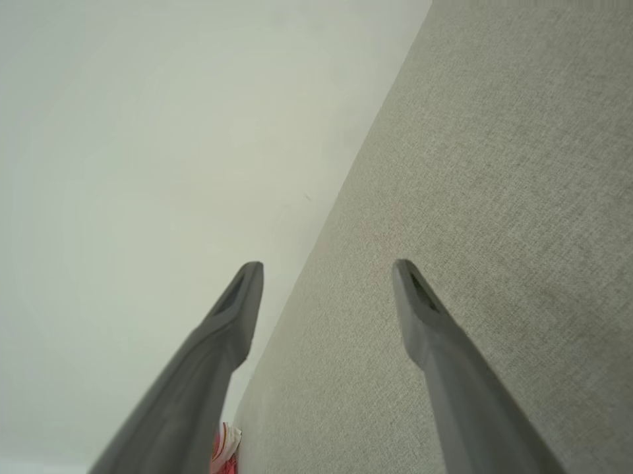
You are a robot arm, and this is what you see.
(1) Taking 13 centimetres as the threshold, is the spot at x=217, y=378 beyond it from the camera? Return a boolean.
Solution: False
(2) How far back is the spot at x=254, y=222 relative to the spot at x=393, y=449, as seen by the camera? (Unit: centimeters) Number only.
Solution: 48.7
(3) How much farther off is the spot at x=84, y=59 than the spot at x=221, y=316? (Unit: centimeters) Number only.
Solution: 44.5
(4) In this picture, how far from the camera is the spot at x=283, y=93? (Unit: centimeters) Number only.
Solution: 57.5
(5) How far away from the viewer does the spot at x=381, y=255 sit? (Unit: centimeters) Number only.
Solution: 26.8
